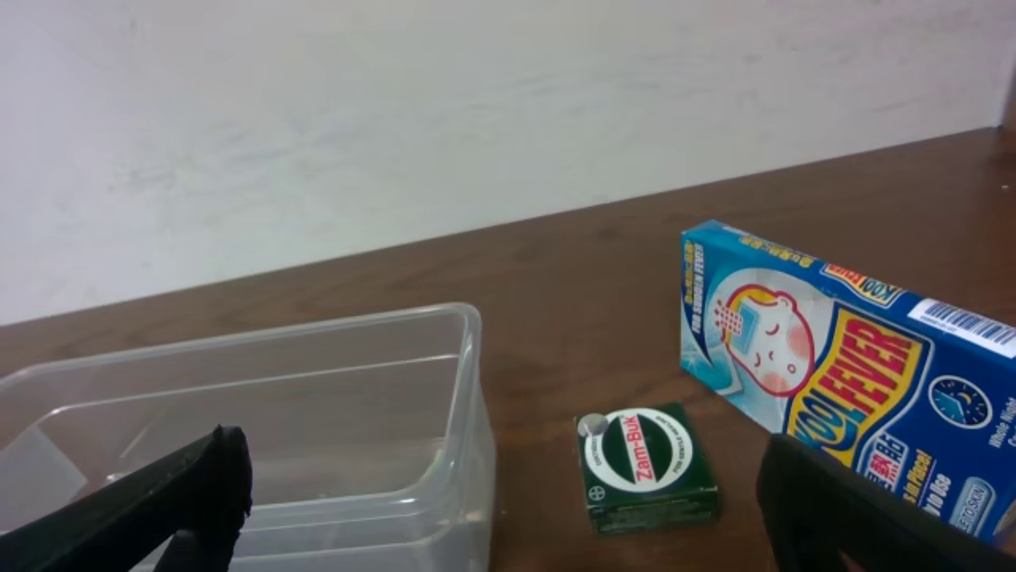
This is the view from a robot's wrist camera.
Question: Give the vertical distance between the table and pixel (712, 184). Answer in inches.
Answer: 0.0 inches

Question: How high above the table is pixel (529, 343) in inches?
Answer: 0.0 inches

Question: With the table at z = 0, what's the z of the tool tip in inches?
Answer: 6.9 inches

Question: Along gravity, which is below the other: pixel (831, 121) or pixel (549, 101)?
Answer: pixel (831, 121)

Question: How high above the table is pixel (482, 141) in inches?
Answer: 4.2 inches

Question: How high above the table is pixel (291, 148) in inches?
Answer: 5.4 inches

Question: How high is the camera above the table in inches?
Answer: 9.9 inches

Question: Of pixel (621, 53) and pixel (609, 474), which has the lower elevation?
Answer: pixel (609, 474)

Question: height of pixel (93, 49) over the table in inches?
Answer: 10.6 inches

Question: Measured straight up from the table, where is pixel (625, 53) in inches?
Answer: 6.4 inches

